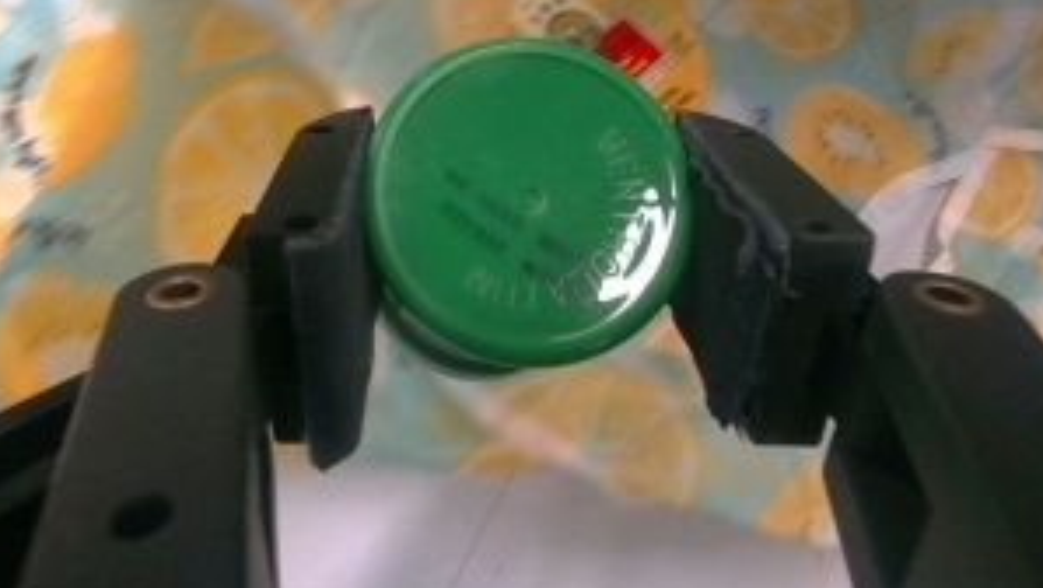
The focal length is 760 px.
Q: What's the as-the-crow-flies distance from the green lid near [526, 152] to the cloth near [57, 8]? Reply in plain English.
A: The distance is about 221 mm.
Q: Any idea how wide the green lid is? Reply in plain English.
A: Around 36 mm across.
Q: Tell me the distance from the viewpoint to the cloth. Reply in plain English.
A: Around 243 mm.
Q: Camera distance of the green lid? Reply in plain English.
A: 84 mm from the camera.
